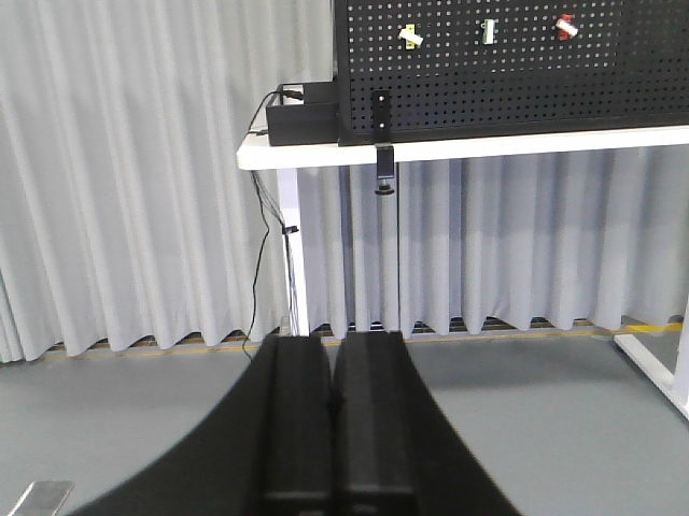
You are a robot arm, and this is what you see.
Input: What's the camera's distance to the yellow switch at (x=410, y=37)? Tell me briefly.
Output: Approximately 2.8 feet.
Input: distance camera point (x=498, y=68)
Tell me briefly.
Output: 3.0 feet from the camera.
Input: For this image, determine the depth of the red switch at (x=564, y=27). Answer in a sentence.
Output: I'd say 2.8 feet.
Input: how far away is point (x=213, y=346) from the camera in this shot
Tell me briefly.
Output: Estimated at 6.1 feet.
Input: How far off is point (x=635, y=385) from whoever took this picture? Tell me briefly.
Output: Looks like 5.3 feet.
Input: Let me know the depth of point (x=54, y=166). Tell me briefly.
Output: 5.6 feet, roughly.
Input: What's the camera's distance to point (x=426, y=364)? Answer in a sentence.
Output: It's roughly 5.7 feet from the lens.
